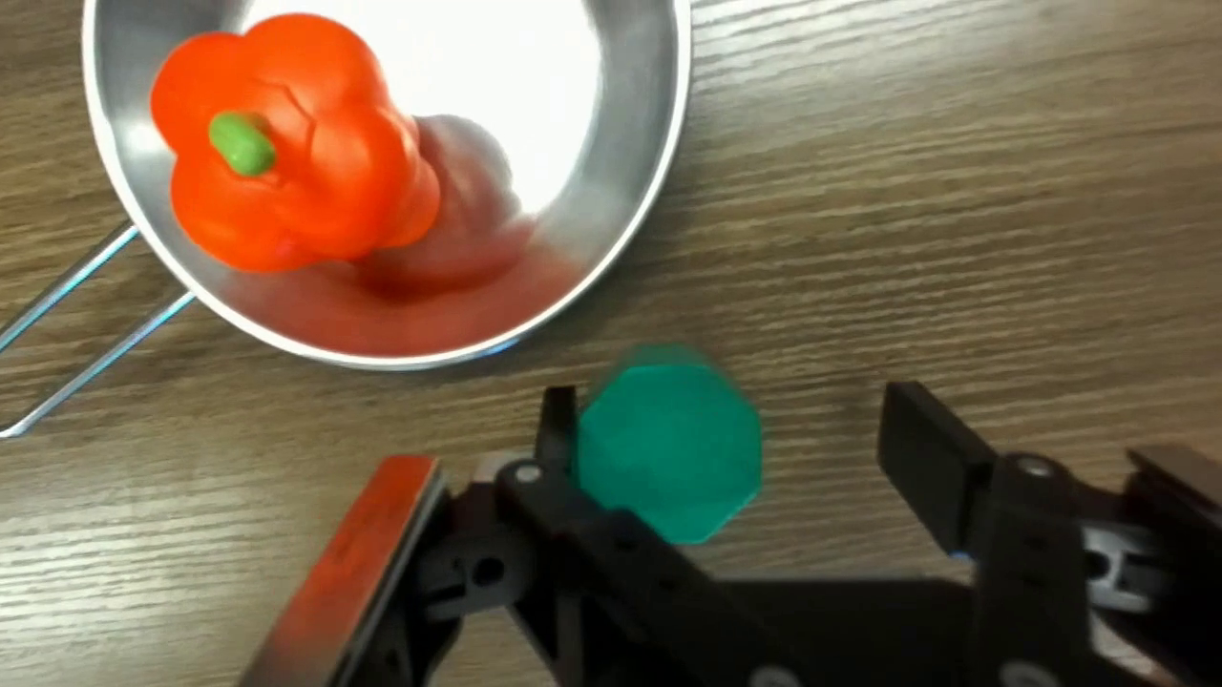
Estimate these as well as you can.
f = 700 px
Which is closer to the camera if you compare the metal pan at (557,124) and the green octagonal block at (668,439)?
green octagonal block
